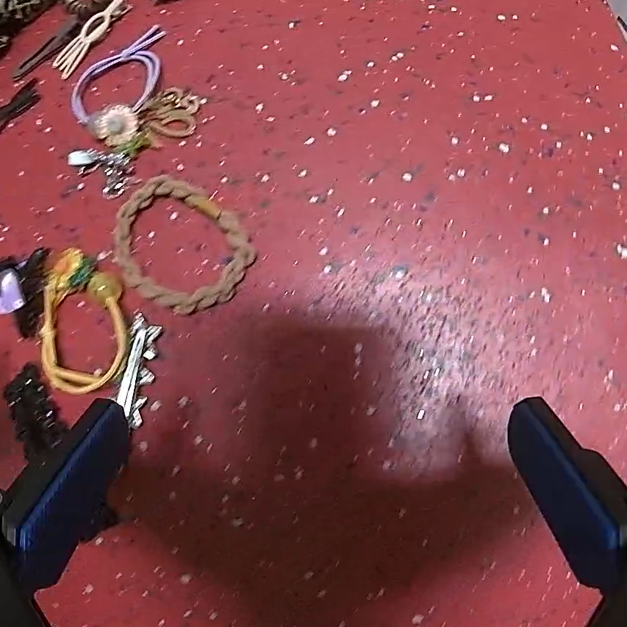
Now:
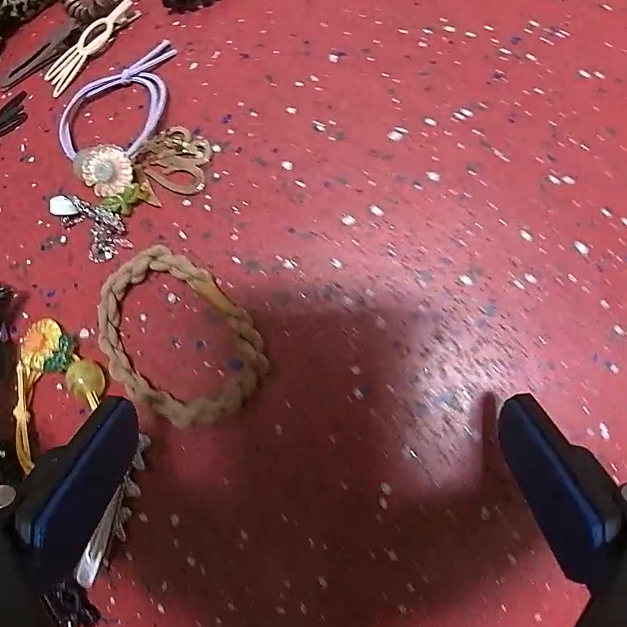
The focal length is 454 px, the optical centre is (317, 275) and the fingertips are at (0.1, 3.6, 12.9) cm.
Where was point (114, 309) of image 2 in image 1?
[127, 230]
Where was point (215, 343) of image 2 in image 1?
[210, 244]
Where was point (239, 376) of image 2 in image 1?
[232, 265]
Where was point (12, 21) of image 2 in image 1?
[16, 23]
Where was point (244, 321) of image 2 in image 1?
[232, 222]
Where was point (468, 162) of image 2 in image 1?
[404, 91]
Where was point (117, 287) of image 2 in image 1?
[129, 212]
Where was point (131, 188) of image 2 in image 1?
[137, 136]
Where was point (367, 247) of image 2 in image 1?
[325, 158]
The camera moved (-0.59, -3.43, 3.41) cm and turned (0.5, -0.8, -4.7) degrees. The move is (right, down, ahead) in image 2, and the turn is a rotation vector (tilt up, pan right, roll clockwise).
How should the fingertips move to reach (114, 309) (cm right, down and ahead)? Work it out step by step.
In image 1: (127, 230)
Lens distortion: too large to triangulate
Depth by eye ≈ 13.9 cm
Right of the camera ≈ -6.7 cm
Down from the camera ≈ 1.1 cm
From the fingertips = (right, down, depth) − fingertips = (-6.7, 1.1, 13.9) − (0.1, 3.6, 12.9) = (-6.8, -2.5, 1.0) cm
Between the fingers? no
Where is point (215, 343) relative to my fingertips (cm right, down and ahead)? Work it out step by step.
In image 1: (210, 244)
Lens distortion: small
With the camera's turn undone = (210, 244) rotated by (-0.5, 0.8, 4.7) degrees = (219, 240)
Parallax in y = 240 − 343 = -103 px
Pixels from centre = 240 − 275 = -35 px
Depth = (focal length × move down − pixels from centre × move ahead) ÷ parallax = (454 × (-3.43) − (-35) × 3.41) ÷ (-103) = (-1557.22 − (-119.35)) ÷ (-103) = -1437.87 ÷ (-103) = 14.0 cm
Right of the camera = (x − centre x) × depth ÷ focal length = (215 − 317) × 14.0 ÷ 454 = -3.1 cm
Down from the camera = (y − centre y) × depth ÷ focal length = (343 − 275) × 14.0 ÷ 454 = 2.1 cm
From the fingertips = (right, down, depth) − fingertips = (-3.1, 2.1, 14.0) − (0.1, 3.6, 12.9) = (-3.2, -1.5, 1.1) cm
Between the fingers? maybe
